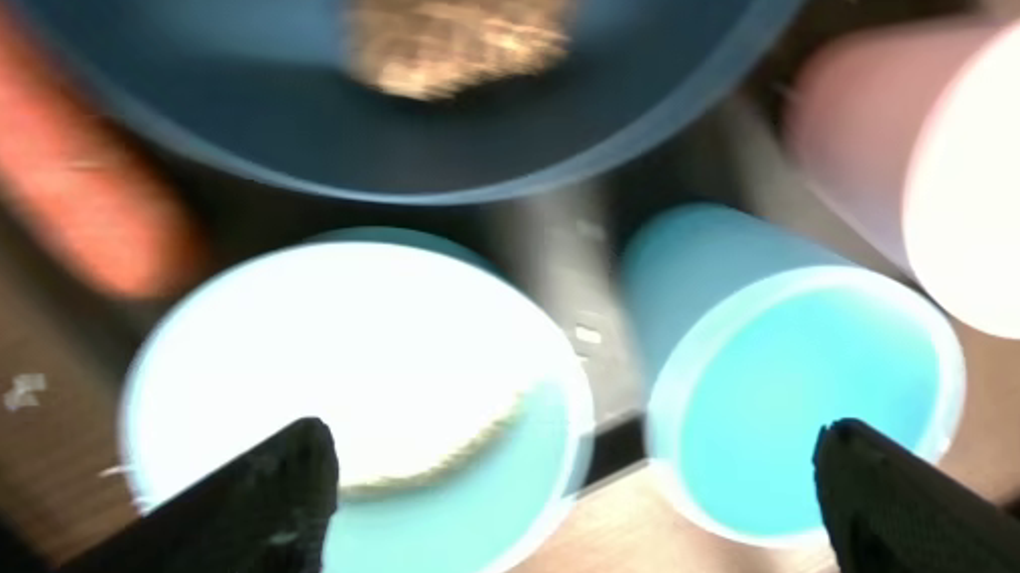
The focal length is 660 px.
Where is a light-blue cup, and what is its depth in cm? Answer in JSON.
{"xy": [793, 344], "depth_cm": 20.1}
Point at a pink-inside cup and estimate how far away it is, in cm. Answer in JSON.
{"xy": [1004, 142], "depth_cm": 14.3}
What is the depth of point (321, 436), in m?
0.090
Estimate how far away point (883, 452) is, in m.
0.080
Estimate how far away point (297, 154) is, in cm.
15.8
